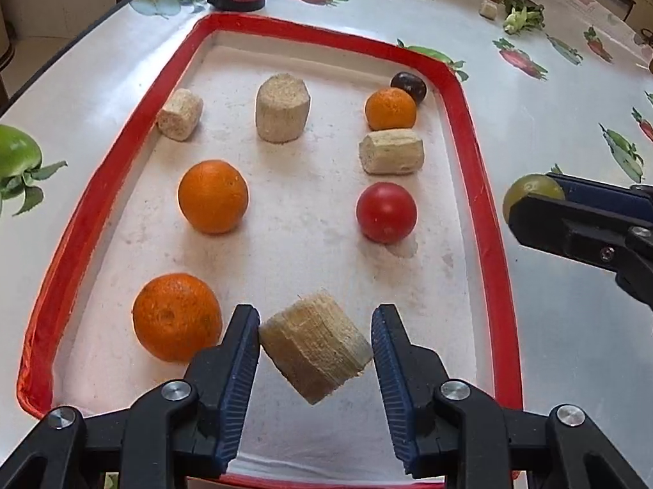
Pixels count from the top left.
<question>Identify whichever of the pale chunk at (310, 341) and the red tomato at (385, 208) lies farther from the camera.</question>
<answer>red tomato</answer>
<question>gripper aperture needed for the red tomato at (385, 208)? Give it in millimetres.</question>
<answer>32</answer>
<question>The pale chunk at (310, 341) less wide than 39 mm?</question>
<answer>yes</answer>
